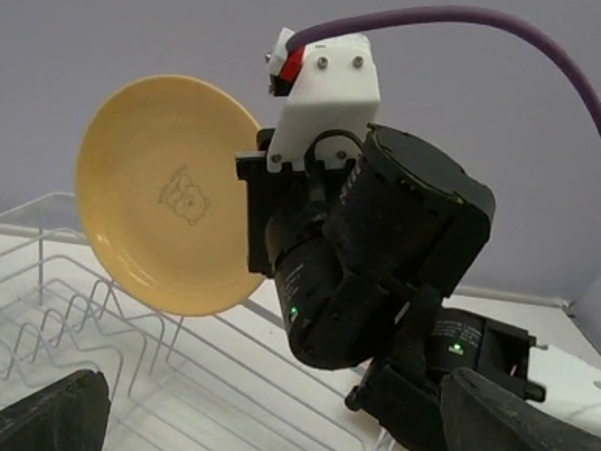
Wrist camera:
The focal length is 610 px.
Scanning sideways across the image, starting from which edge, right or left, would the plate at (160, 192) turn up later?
Right
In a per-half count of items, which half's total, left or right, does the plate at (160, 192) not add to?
Right
